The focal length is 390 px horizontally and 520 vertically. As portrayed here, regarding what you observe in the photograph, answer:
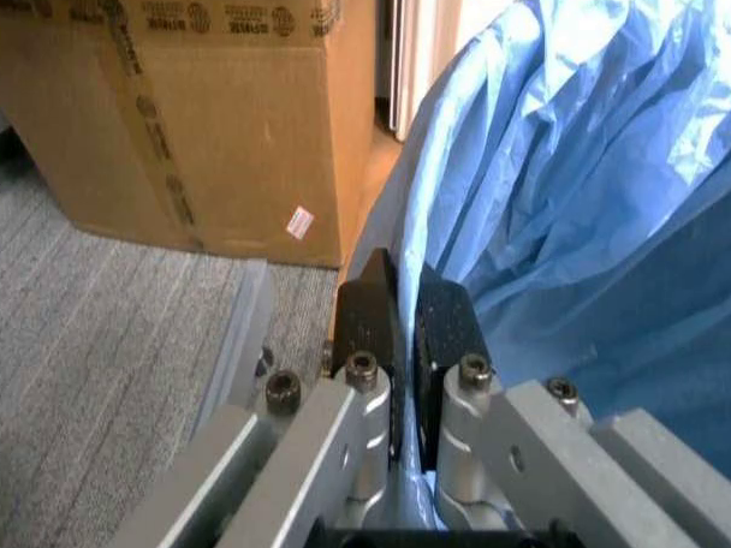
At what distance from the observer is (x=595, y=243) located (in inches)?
8.22

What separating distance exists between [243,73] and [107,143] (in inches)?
10.26

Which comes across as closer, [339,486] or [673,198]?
[339,486]

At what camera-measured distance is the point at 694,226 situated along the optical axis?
19.6cm

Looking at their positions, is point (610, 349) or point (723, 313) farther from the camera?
point (610, 349)

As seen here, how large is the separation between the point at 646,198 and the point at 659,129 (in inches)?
1.04

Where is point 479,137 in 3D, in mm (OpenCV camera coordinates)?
(44, -40, 151)

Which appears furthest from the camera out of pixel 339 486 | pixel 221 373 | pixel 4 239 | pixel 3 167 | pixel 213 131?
pixel 3 167

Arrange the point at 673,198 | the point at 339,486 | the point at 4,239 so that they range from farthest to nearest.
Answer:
the point at 4,239 > the point at 673,198 > the point at 339,486

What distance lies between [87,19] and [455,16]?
0.553 metres

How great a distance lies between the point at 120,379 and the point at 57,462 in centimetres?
10.4

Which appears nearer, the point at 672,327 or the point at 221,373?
the point at 672,327

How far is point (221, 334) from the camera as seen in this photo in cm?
61.3

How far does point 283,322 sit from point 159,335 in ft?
0.642

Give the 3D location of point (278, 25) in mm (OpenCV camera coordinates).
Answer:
(-103, -220, 457)

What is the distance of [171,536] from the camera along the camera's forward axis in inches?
2.36

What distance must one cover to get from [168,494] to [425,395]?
57 mm

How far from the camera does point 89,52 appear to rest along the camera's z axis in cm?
50.0

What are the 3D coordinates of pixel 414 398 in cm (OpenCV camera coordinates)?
(1.3, 2.5, 10.5)

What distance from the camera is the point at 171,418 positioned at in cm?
53.7

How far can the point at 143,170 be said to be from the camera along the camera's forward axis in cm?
60.4

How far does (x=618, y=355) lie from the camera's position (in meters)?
0.242

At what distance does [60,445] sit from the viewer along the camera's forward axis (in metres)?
0.515
